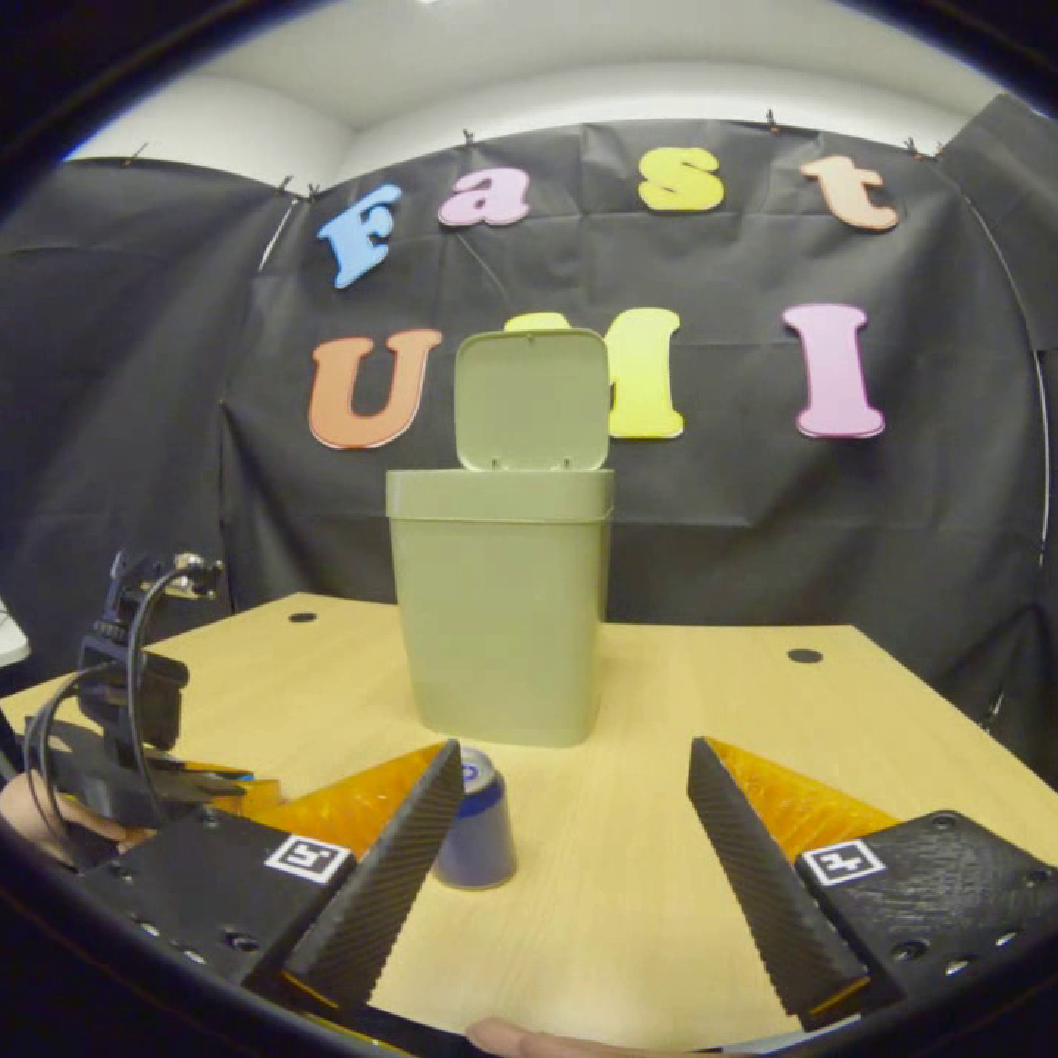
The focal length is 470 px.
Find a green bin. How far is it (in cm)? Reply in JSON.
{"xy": [503, 519], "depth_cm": 38.1}
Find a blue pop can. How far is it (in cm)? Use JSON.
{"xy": [478, 864], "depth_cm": 22.2}
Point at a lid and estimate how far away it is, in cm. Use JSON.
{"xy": [529, 372], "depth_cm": 53.8}
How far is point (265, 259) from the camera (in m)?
0.838
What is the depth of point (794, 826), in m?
0.084
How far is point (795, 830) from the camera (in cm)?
8.1
